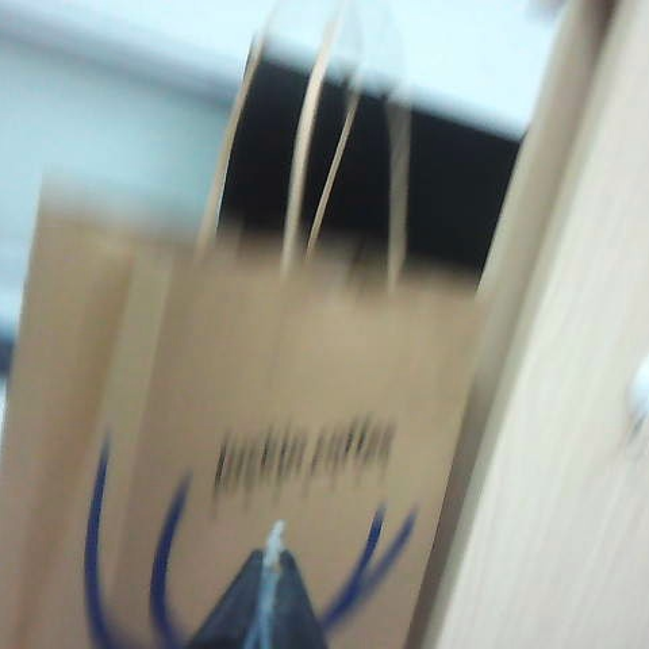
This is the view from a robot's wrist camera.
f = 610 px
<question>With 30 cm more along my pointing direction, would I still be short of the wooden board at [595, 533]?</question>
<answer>No.</answer>
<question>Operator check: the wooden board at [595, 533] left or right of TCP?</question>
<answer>Right.</answer>
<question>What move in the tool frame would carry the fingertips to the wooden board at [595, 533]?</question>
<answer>Right 17.0 cm, then down 22.1 cm, then forward 21.2 cm.</answer>
